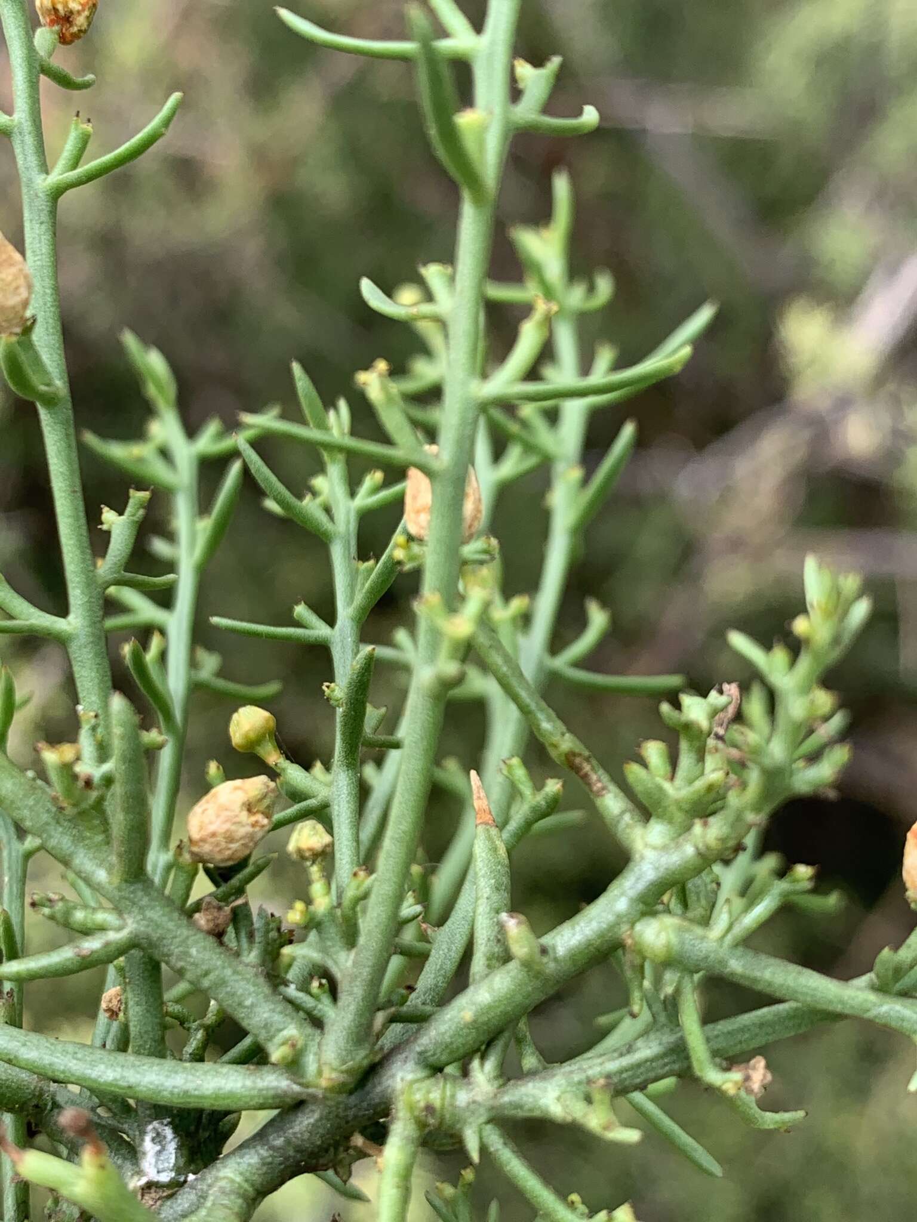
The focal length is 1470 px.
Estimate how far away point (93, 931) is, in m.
0.093
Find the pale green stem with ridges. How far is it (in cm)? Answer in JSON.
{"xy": [536, 638], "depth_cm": 13.8}
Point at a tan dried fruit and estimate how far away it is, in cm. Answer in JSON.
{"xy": [425, 502], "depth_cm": 9.2}
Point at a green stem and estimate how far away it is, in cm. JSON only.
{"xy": [176, 650], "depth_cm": 12.5}
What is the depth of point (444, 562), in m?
0.083
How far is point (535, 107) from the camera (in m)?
0.087
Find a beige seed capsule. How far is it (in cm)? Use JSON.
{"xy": [231, 820], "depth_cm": 9.5}
